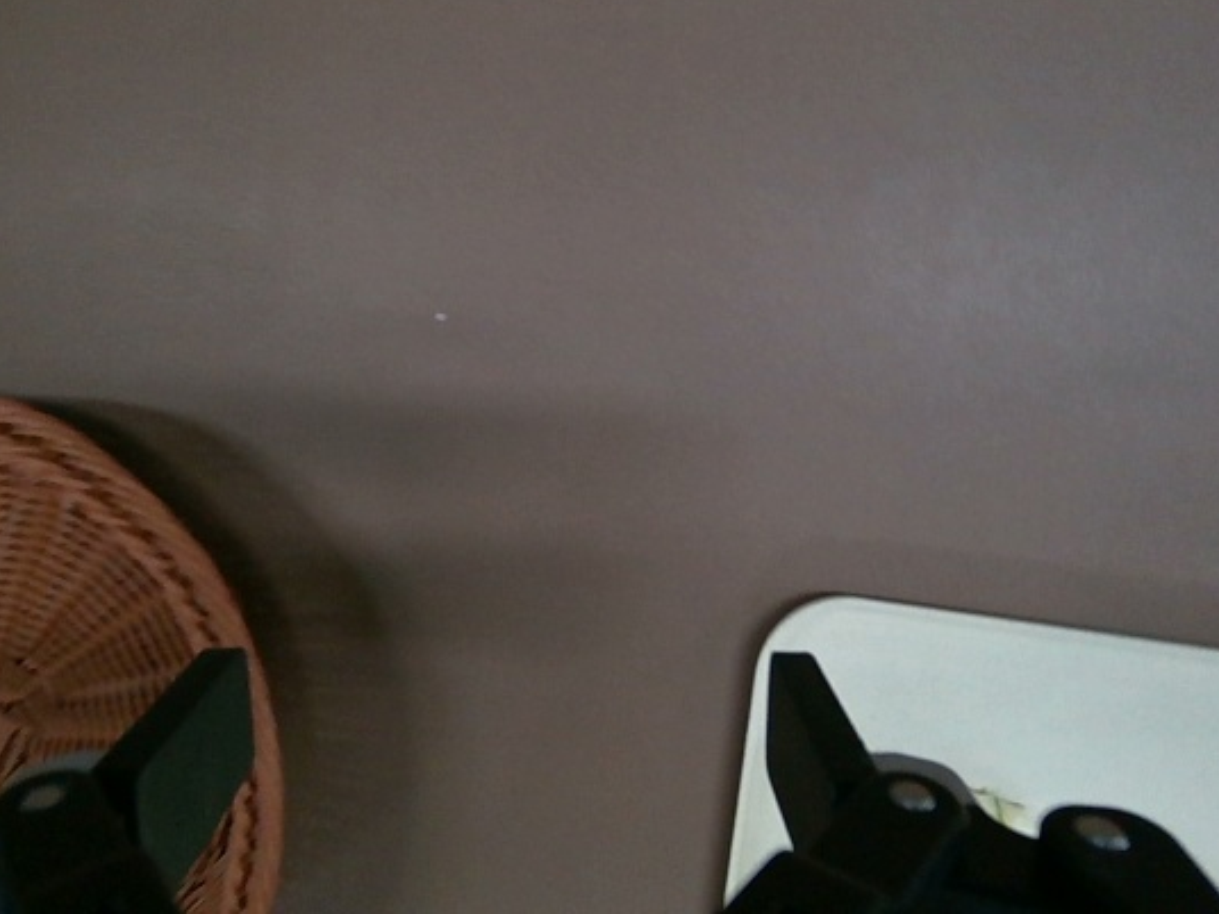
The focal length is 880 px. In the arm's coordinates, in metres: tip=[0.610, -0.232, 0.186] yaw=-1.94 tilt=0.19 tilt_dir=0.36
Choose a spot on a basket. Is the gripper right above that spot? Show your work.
Basket: at (7, 596)
Spot straight below the gripper: (608, 502)
Gap right in the image ~ -0.246 m
Gap up in the image ~ -0.040 m
Image right, in the arm's axes = (cos(yaw), sin(yaw)) = (cos(-1.94), sin(-1.94)) = (-0.361, -0.933)
Image up, in the arm's axes = (-sin(yaw), cos(yaw)) = (0.933, -0.361)
Move = gap right * image right + gap up * image up = -0.246 * (-0.361, -0.933) + (-0.040) * (0.933, -0.361) = (0.051, 0.244) m
Target = tip + move = (0.610, -0.232) + (0.051, 0.244) = (0.661, 0.012) m
Length of the move = sqrt(0.051**2 + 0.244**2) = 0.249 m
Lined up (within 0.02 m)? 0.249 >= 0.02, so no
